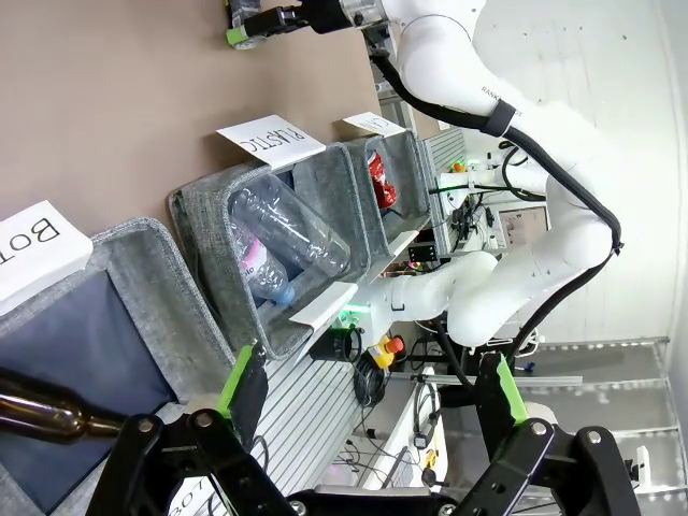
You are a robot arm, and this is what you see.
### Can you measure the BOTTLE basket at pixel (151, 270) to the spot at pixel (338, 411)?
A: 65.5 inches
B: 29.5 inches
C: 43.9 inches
B

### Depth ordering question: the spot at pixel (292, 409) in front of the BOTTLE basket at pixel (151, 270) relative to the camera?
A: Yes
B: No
B

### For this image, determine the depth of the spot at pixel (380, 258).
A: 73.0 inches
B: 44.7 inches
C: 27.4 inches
C

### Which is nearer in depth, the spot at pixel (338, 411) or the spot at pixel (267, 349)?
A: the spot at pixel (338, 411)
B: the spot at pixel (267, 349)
B

